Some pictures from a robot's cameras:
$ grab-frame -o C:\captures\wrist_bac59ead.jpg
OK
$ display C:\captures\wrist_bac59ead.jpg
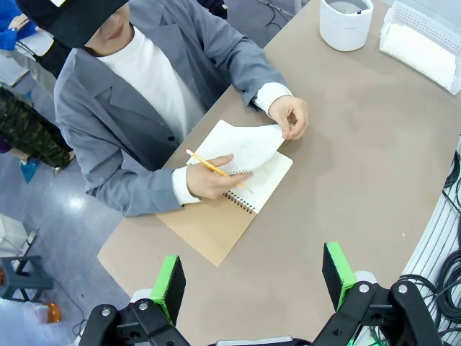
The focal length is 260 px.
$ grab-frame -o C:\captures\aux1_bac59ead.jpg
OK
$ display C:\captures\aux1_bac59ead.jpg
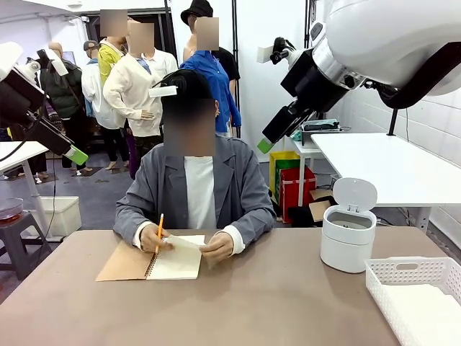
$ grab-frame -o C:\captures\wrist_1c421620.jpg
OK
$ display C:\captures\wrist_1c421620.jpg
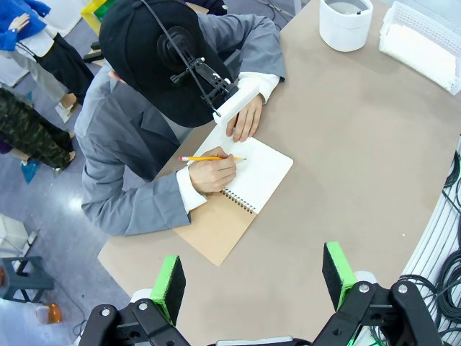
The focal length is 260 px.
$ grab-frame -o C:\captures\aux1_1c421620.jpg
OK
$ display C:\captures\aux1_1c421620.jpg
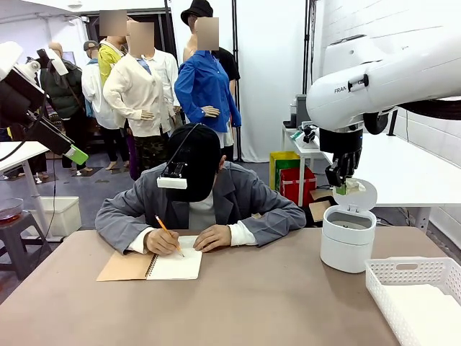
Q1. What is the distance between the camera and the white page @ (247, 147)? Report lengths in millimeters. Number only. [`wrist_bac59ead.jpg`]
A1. 587

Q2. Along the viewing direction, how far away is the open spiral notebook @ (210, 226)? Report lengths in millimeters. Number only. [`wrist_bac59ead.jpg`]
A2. 562

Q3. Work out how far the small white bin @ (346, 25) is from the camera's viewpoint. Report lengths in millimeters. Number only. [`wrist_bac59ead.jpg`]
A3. 529

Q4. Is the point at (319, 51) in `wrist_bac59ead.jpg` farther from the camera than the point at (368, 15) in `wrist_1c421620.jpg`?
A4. Yes.

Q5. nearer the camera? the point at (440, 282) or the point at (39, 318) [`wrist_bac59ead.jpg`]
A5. point at (440, 282)

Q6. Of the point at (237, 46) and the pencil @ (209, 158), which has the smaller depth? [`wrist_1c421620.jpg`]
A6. pencil @ (209, 158)

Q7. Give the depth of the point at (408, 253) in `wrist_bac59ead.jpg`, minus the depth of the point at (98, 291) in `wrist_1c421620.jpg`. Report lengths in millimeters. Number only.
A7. -1032

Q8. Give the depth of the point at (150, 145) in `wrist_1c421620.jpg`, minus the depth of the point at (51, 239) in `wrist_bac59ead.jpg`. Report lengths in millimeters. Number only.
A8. -1047

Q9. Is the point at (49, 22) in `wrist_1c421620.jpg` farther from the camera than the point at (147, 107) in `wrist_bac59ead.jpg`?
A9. Yes.

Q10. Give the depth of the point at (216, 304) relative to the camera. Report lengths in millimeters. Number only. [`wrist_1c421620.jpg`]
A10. 511

